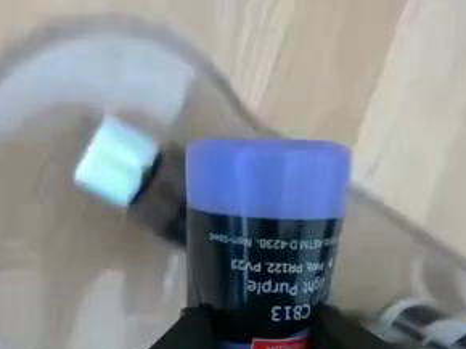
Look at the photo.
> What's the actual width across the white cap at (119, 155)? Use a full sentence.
The width of the white cap at (119, 155) is 21 mm.
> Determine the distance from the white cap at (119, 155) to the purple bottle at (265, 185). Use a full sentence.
A string stretched from the white cap at (119, 155) to the purple bottle at (265, 185) would measure 94 mm.
